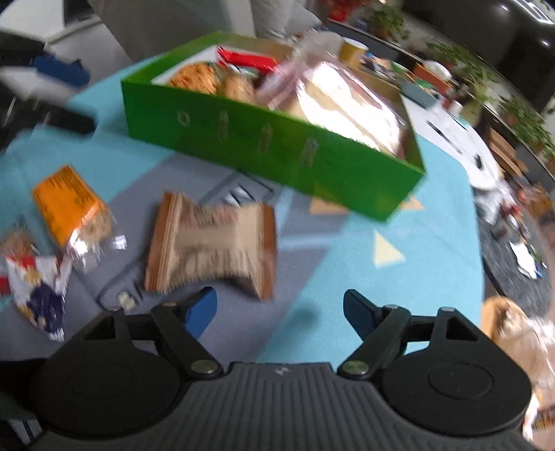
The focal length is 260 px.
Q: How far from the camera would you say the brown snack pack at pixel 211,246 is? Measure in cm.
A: 15.7
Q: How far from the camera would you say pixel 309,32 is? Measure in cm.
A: 64.4
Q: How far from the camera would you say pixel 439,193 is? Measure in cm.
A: 28.9
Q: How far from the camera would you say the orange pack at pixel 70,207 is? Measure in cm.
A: 13.0
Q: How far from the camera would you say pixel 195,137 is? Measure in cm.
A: 20.7
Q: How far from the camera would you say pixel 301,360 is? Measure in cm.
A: 15.0
